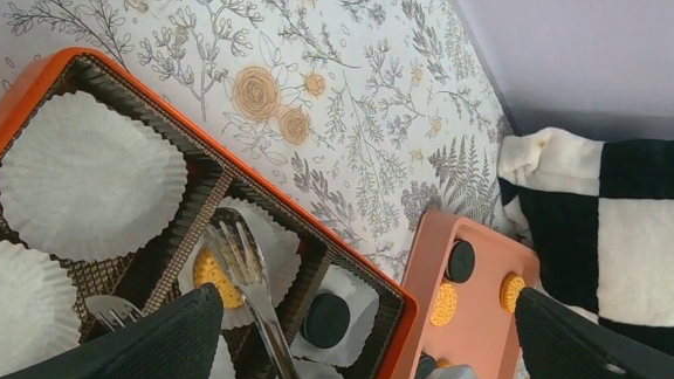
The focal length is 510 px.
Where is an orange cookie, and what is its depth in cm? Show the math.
Pixel: (445, 305)
Edges: (439, 325), (451, 284)
Size in the image = √((451 - 439)² + (325 - 284)²) = 43 px
True size ≈ 4.4 cm
Distance from the camera = focal length · true size / size in the image = 510 · 4.4 / 43 = 52.2 cm
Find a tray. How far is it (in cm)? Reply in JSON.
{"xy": [45, 77], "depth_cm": 22.3}
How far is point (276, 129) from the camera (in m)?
0.382
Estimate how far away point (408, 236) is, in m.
0.513
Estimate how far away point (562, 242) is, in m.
0.600
